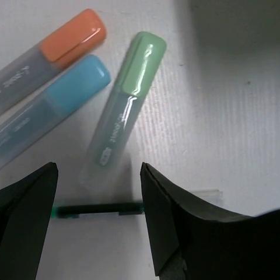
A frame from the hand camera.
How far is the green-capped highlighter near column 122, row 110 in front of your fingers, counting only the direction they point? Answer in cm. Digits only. 4
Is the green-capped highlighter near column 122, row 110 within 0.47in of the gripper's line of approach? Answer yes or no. no
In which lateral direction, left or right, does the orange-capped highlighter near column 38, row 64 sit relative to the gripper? left
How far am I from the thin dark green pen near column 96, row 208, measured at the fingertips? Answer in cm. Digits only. 5
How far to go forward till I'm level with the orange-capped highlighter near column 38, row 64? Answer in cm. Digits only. 6
